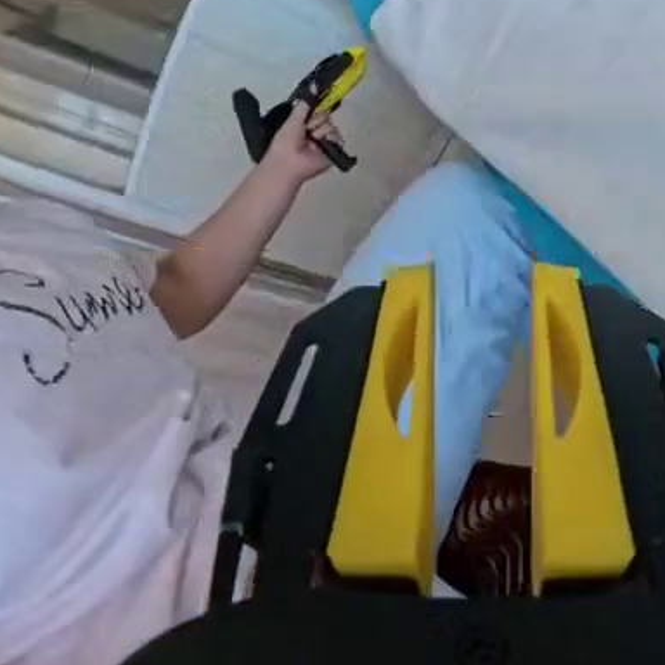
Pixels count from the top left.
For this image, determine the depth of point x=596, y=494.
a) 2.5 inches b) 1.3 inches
a
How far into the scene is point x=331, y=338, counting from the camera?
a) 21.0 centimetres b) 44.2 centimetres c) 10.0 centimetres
c
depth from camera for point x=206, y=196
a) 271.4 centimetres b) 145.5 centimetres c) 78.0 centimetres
b
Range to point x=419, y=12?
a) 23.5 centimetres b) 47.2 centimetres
b
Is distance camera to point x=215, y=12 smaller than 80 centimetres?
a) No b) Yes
a
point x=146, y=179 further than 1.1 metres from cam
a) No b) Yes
b
